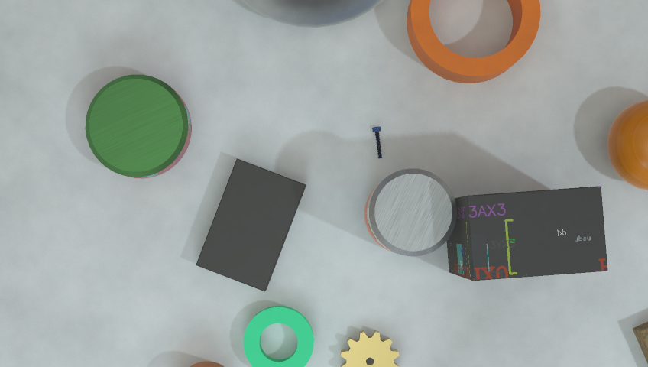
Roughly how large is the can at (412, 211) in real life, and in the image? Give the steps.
True size ≈ 6.7 cm
Opposite edges: (379, 245), (442, 181)
Apparent size = sqrt((442 - 379)^2 + (245 - 181)^2) = 90 px
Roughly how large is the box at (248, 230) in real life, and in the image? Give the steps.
True size ≈ 9.4 cm
Opposite edges: (230, 277), (271, 171)
Apparent size = sqrt((271 - 230)^2 + (277 - 171)^2) = 114 px
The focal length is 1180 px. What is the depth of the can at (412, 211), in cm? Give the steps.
Distance from the camera = focal length * true size / apparent size = 1180 * 6.7 / 90 = 87.8 cm
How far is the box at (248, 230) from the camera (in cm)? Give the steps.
Distance from the camera = focal length * true size / apparent size = 1180 * 9.4 / 114 = 97.3 cm
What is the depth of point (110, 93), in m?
0.972
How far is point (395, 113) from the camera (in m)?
1.007
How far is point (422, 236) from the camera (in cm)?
88.1
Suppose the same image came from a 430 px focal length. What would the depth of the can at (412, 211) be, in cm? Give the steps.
Distance from the camera = focal length * true size / apparent size = 430 * 6.7 / 90 = 32.0 cm
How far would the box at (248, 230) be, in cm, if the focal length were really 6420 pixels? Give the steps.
Distance from the camera = focal length * true size / apparent size = 6420 * 9.4 / 114 = 529.4 cm
